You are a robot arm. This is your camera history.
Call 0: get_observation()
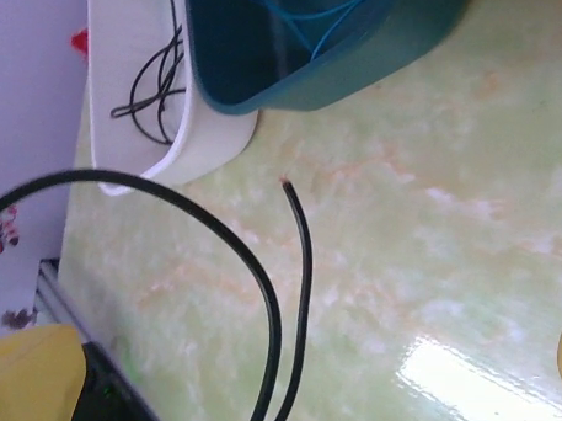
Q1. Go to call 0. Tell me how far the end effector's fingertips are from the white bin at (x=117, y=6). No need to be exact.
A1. approximately 43 cm

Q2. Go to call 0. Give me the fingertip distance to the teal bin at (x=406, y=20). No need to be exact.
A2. approximately 15 cm

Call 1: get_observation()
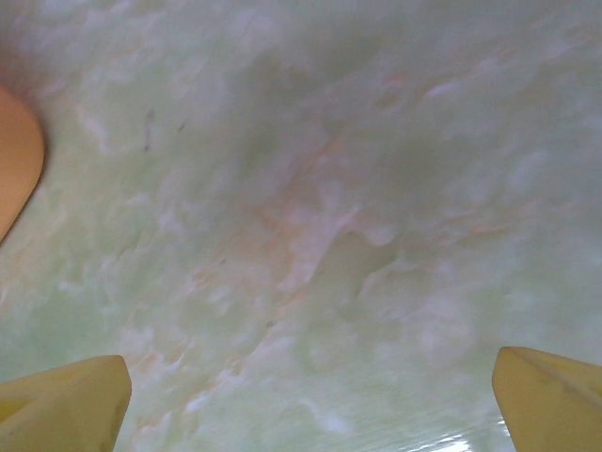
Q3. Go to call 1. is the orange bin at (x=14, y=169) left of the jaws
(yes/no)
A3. yes

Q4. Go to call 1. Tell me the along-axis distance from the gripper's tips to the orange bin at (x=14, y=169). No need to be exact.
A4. approximately 13 cm

